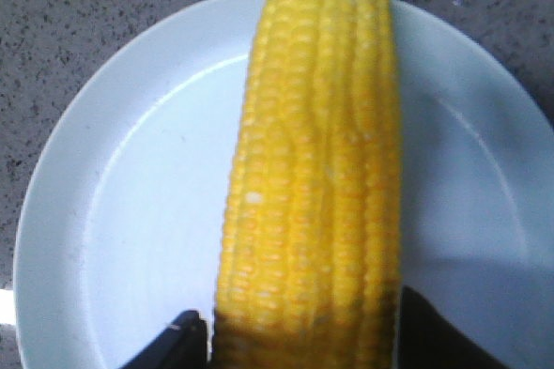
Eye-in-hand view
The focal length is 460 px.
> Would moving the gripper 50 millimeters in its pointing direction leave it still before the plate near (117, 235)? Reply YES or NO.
YES
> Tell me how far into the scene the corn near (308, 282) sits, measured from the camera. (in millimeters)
around 99 millimeters
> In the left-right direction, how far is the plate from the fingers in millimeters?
left by 71 millimeters
